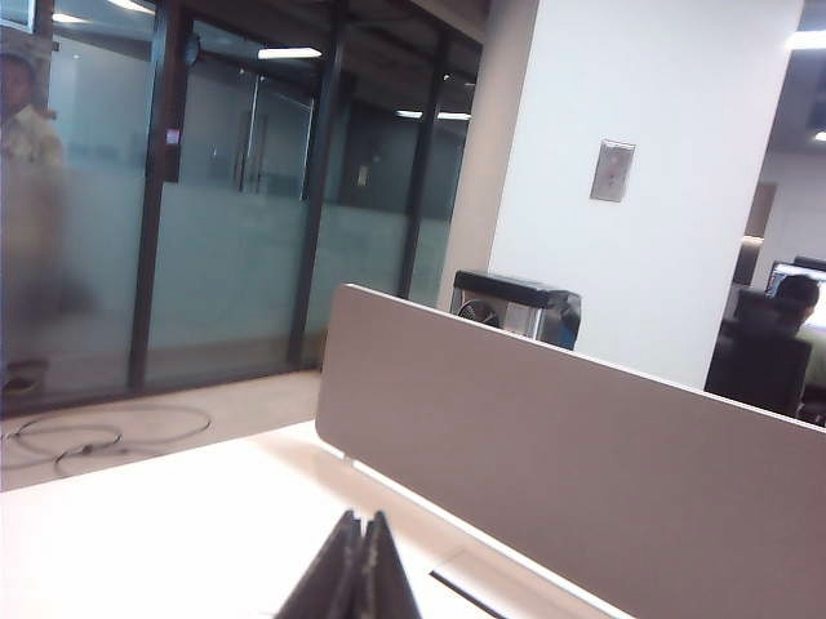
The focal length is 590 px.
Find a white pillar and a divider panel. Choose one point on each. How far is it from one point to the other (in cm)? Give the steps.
White pillar: pixel (647, 168), depth ≈ 214.3 cm
Divider panel: pixel (582, 450), depth ≈ 83.0 cm
Difference in the image plane ≈ 92.7 cm
Depth difference = 214.3 - 83.0 = 131.3 cm
Distance = sqrt(difference in the image plane^2 + depth difference^2) = sqrt(92.7^2 + 131.3^2) = 160.7 cm
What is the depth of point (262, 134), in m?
3.623
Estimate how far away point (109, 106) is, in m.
2.898
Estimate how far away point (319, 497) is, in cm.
102.0
